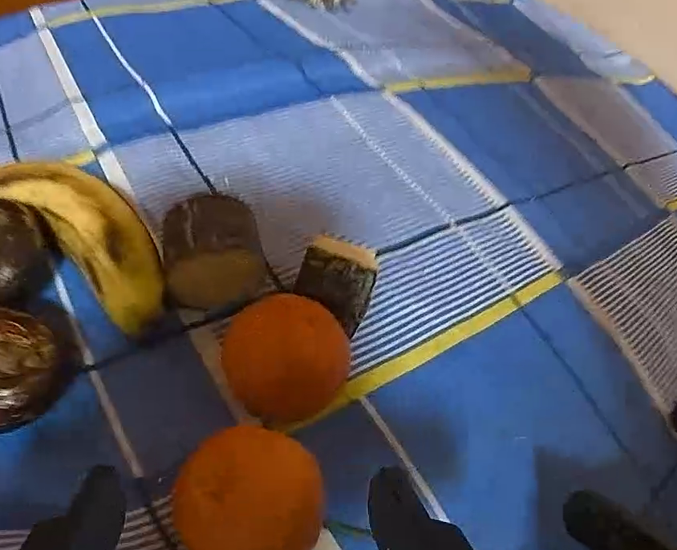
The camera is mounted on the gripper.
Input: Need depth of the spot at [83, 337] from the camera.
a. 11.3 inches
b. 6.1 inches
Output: b
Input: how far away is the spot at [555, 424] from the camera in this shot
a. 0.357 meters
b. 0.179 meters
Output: b
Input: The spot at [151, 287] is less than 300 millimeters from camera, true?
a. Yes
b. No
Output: a
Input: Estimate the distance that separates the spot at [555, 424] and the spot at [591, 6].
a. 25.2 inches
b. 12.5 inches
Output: a
